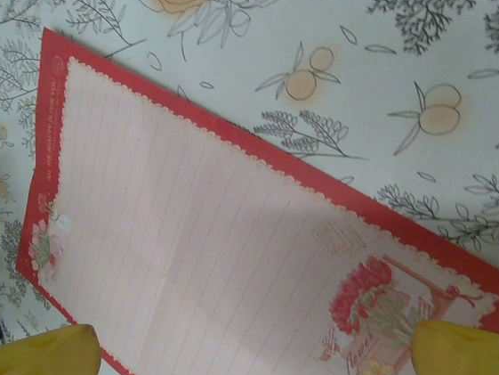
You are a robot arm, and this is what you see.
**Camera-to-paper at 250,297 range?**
15.3 cm

